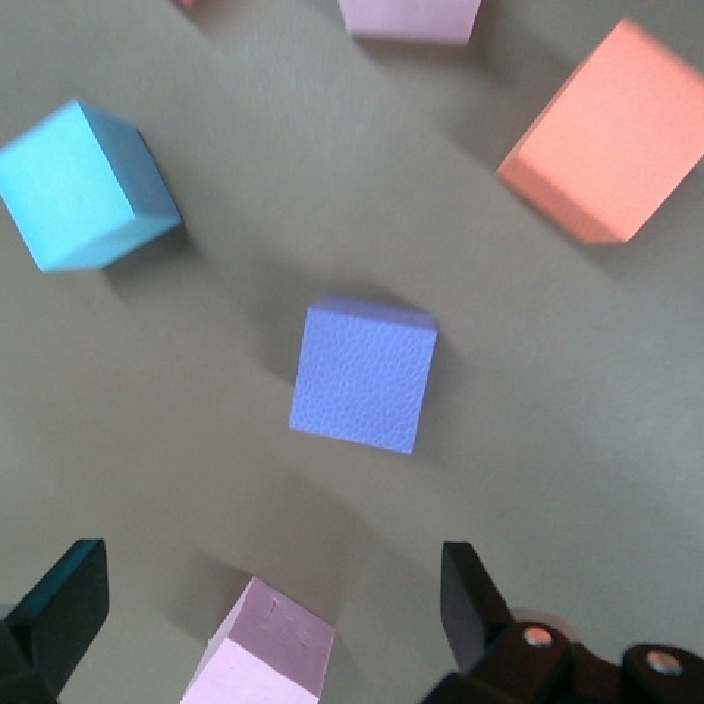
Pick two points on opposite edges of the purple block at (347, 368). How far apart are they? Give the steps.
Physical size ≈ 6.0 cm
Edge pixels: (300, 358), (426, 385)
Size in the image = sqrt((426 - 300)^2 + (385 - 358)^2) = 129 px
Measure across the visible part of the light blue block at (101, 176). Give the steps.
Physical size ≈ 8.3 cm
Edge pixels: (14, 222), (150, 151)
Size in the image = sqrt((150 - 14)^2 + (222 - 151)^2) = 153 px
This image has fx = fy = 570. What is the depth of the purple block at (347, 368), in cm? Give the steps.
Distance from the camera = focal length * physical size / size in the image = 570 * 6.0 / 129 = 26.5 cm
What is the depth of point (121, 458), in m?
0.365
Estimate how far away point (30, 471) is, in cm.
37.9
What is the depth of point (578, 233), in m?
0.281
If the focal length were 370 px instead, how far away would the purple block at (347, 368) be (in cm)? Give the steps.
Distance from the camera = focal length * physical size / size in the image = 370 * 6.0 / 129 = 17.2 cm
